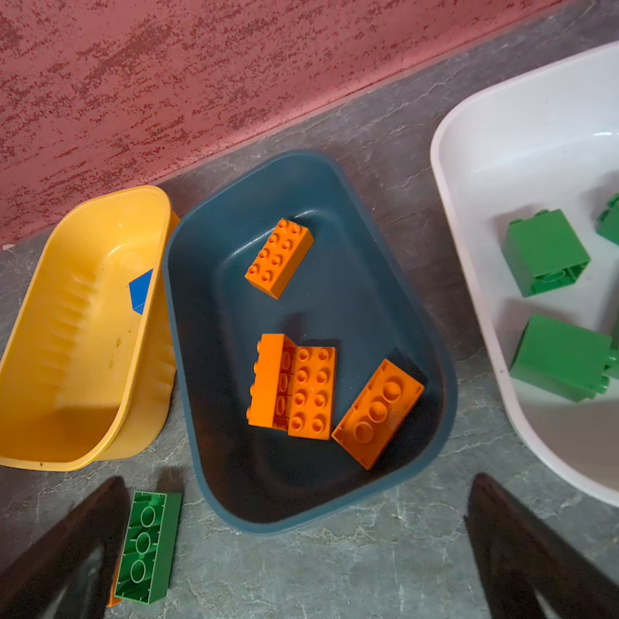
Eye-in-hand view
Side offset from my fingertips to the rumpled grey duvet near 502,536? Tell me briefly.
This image doesn't seem to have a rumpled grey duvet in it.
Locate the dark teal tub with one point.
338,299
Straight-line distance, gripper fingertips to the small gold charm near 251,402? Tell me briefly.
I don't see a small gold charm.
